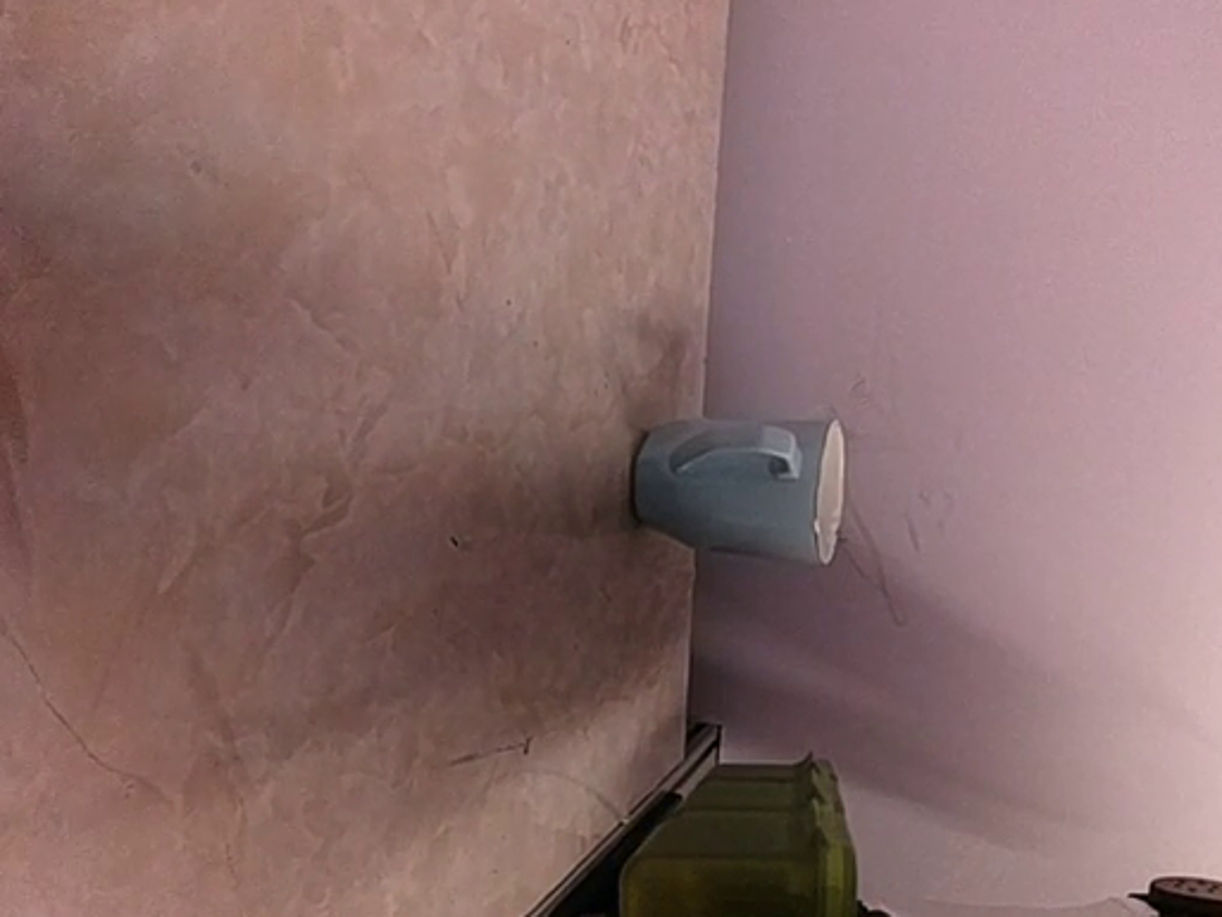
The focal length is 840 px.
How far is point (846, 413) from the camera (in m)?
0.65
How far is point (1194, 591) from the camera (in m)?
0.58
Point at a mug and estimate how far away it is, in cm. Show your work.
Position in the image: (725, 484)
Edge pixels: (739, 422), (739, 551)
Span in the image = 551 − 422 = 129 px
Real span ≈ 7.1 cm
Depth = focal length × real span / span in the image = 840 × 7.1 / 129 = 46.2 cm
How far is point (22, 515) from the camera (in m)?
0.14
